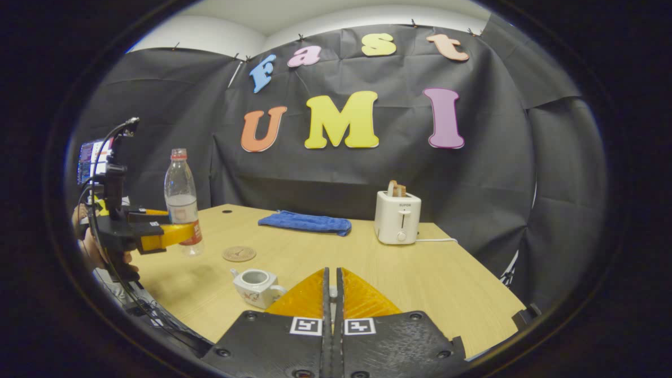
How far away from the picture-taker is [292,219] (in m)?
0.685

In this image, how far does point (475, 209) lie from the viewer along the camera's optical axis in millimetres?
564

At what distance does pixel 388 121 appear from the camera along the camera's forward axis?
0.676 m

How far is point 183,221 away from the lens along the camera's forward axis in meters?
0.212

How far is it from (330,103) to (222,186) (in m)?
0.883

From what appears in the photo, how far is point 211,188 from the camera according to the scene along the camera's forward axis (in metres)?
1.016

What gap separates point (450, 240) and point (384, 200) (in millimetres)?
290

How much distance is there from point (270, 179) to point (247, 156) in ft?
0.812

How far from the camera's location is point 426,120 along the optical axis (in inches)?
23.41

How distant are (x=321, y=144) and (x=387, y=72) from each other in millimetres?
527

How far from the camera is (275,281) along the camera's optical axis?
0.769 ft

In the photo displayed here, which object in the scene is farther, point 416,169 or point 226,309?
point 416,169

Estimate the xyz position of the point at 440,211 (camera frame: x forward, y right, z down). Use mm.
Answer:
(655, 433, 103)

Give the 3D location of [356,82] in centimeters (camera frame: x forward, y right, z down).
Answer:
(72.2, 9.9, -57.8)

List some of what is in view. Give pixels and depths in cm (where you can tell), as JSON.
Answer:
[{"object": "white teapot", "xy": [254, 286], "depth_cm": 20.6}, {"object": "wooden table", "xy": [424, 276], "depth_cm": 31.8}, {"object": "white toaster", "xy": [398, 217], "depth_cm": 49.2}, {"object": "screen", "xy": [88, 161]}, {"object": "blue cloth", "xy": [306, 222], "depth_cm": 64.8}, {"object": "round coaster", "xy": [239, 253], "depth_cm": 39.6}]

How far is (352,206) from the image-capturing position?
77.8 centimetres

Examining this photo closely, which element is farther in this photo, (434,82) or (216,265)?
(434,82)

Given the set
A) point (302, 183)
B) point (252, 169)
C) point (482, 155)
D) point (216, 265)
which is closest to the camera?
point (216, 265)
